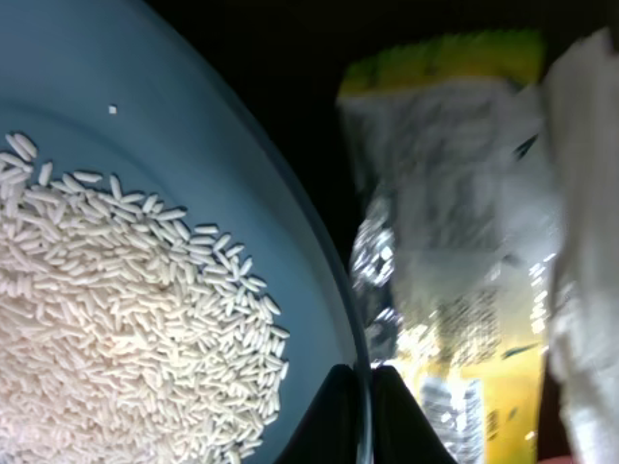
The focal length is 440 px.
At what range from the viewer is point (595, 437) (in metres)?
0.089

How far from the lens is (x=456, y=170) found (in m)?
0.097

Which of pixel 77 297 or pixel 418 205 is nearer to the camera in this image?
pixel 418 205

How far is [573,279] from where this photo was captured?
0.088m

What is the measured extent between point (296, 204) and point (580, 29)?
0.083m

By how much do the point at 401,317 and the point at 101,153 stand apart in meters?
0.090

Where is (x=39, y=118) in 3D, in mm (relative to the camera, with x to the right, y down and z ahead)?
(-69, -30, 121)

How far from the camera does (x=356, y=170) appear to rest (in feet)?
0.370

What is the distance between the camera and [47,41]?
115 millimetres

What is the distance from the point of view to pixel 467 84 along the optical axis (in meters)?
0.095

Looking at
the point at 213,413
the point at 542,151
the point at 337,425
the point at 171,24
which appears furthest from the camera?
the point at 213,413

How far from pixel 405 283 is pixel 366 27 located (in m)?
0.064

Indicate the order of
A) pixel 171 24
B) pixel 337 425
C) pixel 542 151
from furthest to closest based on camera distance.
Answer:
pixel 171 24, pixel 542 151, pixel 337 425

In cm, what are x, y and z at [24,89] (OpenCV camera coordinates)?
(-7.2, -3.6, 11.9)

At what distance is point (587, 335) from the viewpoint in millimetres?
86

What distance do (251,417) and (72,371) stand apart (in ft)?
0.182

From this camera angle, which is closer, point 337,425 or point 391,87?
point 337,425

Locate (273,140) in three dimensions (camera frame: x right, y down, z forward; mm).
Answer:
(-9, -24, 118)

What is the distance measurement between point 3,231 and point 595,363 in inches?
6.02

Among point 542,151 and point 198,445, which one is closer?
point 542,151

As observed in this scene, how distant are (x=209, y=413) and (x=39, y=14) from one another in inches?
4.58

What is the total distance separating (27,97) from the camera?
0.393ft

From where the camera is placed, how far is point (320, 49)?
10.8 centimetres
